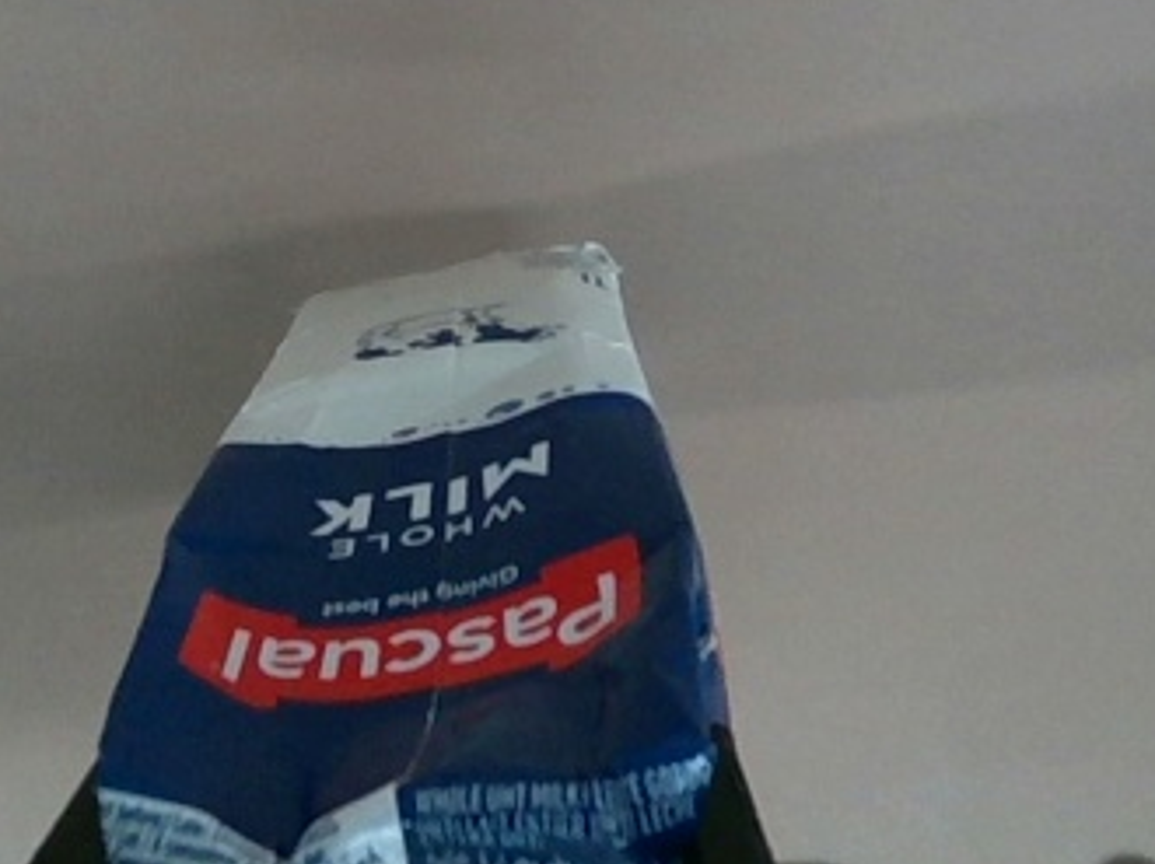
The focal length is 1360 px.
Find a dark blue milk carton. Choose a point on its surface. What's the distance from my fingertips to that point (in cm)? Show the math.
Where the fingertips would meet: pixel (420, 785), depth ~ 16.4 cm
Dark blue milk carton: pixel (404, 778), depth ~ 13.7 cm
Forward = object depth - fingertip depth = 13.7 - 16.4 = -2.7 cm
Right of the fingertips ~ 0.0 cm
Down from the fingertips ~ -1.0 cm
Total distance = sqrt(forward**2 + right**2 + down**2) = sqrt((-2.7)**2 + 0.0**2 + (-1.0)**2) = 2.9 cm
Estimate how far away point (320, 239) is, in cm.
38.9
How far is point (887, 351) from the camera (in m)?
0.397
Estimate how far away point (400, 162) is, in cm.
37.8
